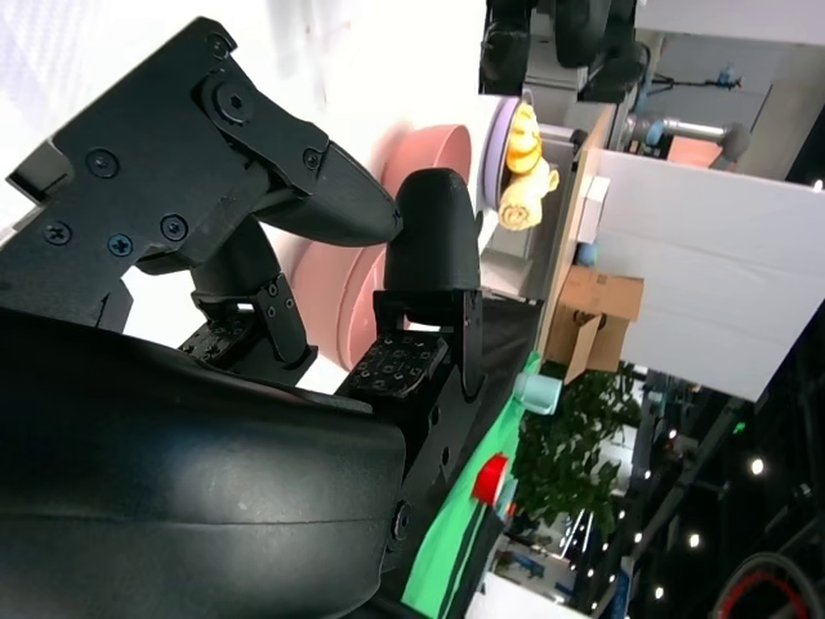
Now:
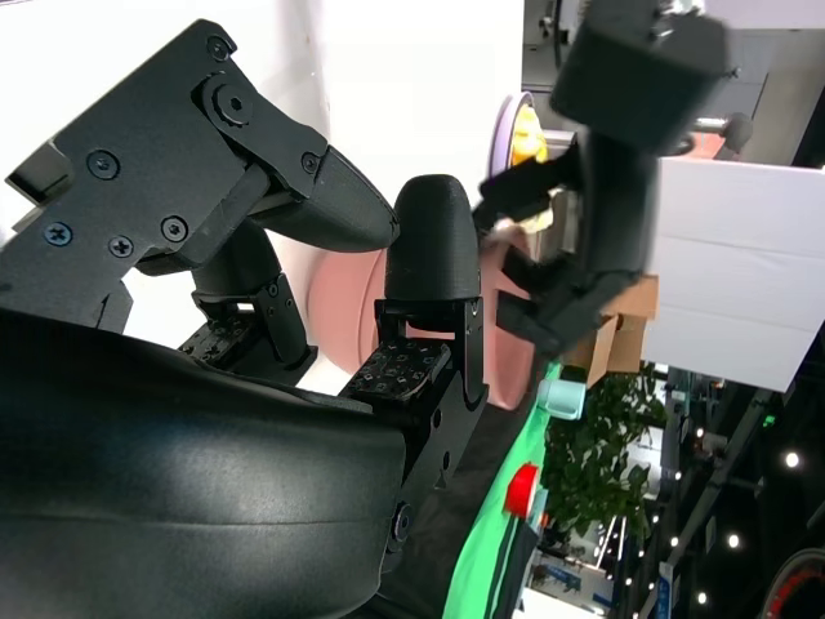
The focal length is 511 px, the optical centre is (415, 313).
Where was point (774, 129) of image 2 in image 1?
[772, 142]
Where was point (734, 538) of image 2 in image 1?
[695, 537]
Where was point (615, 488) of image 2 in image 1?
[585, 482]
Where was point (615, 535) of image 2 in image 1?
[582, 528]
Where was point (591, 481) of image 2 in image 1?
[562, 474]
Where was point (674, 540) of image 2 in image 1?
[638, 536]
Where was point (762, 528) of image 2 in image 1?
[722, 529]
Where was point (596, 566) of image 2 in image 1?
[560, 556]
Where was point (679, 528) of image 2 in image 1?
[644, 524]
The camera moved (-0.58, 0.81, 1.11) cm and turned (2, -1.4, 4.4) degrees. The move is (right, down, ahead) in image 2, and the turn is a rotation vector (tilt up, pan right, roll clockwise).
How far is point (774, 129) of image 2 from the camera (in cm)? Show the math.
In image 1: (772, 142)
Lens distortion: small
With the camera's turn undone = (772, 142) rotated by (-2, 1.4, -4.4) degrees = (773, 131)
Parallax in y = 131 - 129 = 2 px, too small to triangulate
Estimated depth: about 344.4 cm
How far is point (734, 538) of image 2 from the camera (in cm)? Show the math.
In image 1: (695, 537)
Lens distortion: small
With the camera's turn undone = (695, 537) rotated by (-2, 1.4, -4.4) degrees = (734, 539)
Parallax in y = 539 - 538 = 1 px, too small to triangulate
Estimated depth: about 462.2 cm
